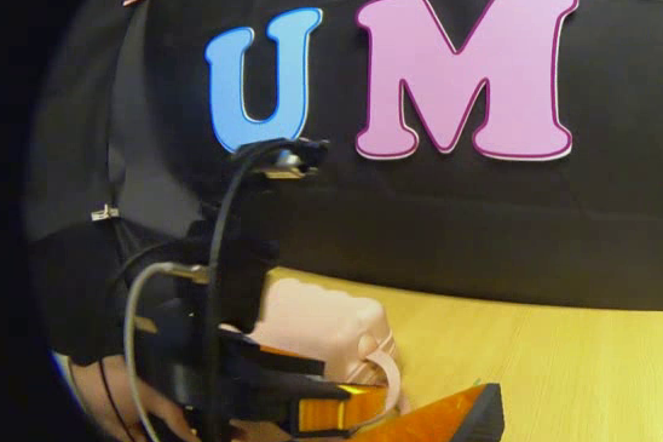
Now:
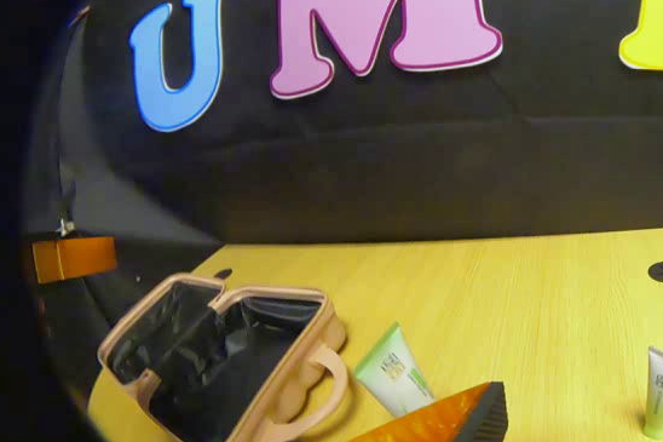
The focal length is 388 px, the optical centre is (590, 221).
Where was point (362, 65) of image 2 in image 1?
[445, 143]
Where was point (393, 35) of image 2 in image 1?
[476, 121]
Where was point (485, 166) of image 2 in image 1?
[543, 244]
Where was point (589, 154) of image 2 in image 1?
[635, 243]
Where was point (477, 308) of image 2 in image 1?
[522, 365]
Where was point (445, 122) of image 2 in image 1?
[514, 203]
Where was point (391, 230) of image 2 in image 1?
[448, 286]
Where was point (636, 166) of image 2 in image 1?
out of view
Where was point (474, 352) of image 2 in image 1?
[518, 401]
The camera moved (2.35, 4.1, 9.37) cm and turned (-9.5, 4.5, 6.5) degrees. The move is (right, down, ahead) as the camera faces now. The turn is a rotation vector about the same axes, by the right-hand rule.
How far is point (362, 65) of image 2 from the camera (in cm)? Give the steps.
Match in image 1: (445, 143)
Lens distortion: too large to triangulate
Estimated depth ≈ 42.2 cm
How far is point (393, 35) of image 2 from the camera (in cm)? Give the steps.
Match in image 1: (476, 121)
Lens distortion: too large to triangulate
Estimated depth ≈ 41.0 cm
